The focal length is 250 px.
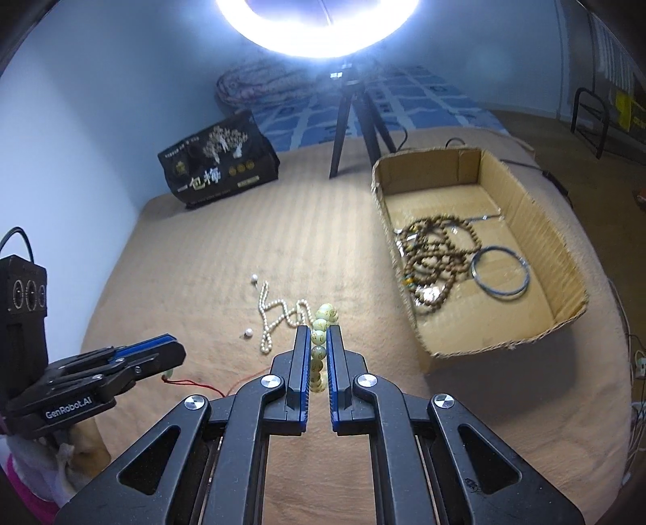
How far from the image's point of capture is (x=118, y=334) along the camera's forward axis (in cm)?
34.5

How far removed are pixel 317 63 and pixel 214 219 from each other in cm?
83.3

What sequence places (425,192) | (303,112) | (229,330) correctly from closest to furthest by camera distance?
(229,330) < (425,192) < (303,112)

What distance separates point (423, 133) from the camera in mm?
426

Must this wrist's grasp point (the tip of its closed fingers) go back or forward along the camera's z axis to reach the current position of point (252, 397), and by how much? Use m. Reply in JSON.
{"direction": "back", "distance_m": 0.059}

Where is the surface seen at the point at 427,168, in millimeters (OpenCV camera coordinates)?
(151, -138, 300)

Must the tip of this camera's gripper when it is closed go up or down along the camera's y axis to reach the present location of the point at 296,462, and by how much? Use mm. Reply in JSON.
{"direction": "down", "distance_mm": 140}

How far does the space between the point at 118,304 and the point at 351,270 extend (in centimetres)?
47.8

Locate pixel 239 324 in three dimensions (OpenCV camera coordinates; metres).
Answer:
(-0.095, 0.068, 0.285)

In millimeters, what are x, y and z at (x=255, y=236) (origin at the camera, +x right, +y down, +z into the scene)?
(-96, -49, 373)

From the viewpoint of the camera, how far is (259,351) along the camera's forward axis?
0.256 m

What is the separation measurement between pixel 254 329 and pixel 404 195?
10.46 inches

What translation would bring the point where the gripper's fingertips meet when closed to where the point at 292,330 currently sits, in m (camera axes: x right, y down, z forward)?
(-0.028, 0.030, 0.131)

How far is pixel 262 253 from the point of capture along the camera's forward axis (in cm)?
34.7

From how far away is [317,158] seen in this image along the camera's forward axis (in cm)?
46.3

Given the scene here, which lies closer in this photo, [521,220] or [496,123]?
[521,220]

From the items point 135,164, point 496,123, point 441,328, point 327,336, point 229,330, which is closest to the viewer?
point 327,336

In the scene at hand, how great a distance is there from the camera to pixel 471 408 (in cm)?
16.0

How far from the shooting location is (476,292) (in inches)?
8.34

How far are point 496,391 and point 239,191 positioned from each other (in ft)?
1.711

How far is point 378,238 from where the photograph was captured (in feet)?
0.988

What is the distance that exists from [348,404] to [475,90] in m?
1.801

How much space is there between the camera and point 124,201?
1.746 feet

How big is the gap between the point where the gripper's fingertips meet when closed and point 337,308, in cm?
13.3

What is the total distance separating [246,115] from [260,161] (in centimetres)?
9.5

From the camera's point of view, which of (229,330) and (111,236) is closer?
(229,330)

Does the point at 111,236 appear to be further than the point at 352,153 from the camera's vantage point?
Yes
